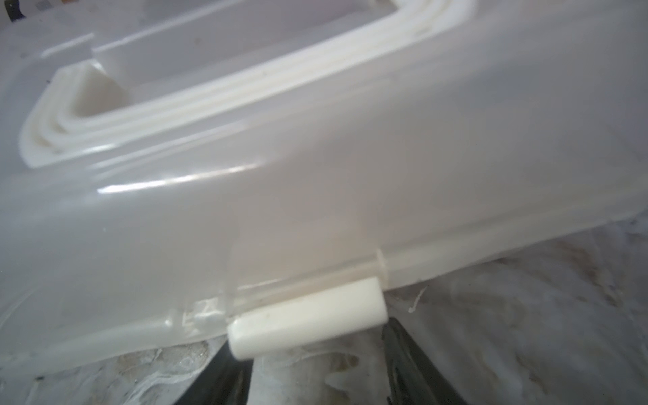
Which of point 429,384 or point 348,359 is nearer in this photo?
point 429,384

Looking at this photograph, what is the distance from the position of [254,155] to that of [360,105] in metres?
0.031

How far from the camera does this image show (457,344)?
0.406ft

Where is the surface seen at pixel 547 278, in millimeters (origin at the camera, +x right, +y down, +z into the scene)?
(131, 41, 130)

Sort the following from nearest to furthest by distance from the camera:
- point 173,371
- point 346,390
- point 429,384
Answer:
1. point 429,384
2. point 346,390
3. point 173,371

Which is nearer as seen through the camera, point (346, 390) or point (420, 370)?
point (420, 370)

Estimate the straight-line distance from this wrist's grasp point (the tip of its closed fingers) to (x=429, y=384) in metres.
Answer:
0.045

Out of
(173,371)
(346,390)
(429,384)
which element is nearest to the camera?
(429,384)

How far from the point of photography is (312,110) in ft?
0.206

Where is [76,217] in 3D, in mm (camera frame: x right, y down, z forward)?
(-69, 4, 65)

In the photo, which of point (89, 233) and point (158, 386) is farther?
point (158, 386)

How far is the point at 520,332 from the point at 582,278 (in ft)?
0.155

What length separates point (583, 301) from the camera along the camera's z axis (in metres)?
0.122

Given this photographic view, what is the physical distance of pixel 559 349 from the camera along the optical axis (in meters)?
0.115

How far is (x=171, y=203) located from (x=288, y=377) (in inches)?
4.67

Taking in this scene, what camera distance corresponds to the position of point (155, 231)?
6.6 centimetres

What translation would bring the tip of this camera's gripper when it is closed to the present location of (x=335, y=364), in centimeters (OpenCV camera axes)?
(0.8, 3.6, 3.5)

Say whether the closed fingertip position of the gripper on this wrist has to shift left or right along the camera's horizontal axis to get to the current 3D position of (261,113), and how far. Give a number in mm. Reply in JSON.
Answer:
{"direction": "left", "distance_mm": 17}

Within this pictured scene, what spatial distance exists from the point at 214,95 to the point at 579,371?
196 mm

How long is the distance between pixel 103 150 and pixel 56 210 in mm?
20

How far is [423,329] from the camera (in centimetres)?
13.0

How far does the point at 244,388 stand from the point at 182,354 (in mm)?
99

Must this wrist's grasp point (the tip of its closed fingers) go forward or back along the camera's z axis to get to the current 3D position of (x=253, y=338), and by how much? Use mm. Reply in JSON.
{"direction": "back", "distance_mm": 35}

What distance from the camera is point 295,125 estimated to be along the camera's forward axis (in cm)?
6.3

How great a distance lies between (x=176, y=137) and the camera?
0.213ft

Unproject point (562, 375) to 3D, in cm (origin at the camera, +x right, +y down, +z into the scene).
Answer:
(11.9, 7.9, 11.1)

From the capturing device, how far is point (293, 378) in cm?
13.1
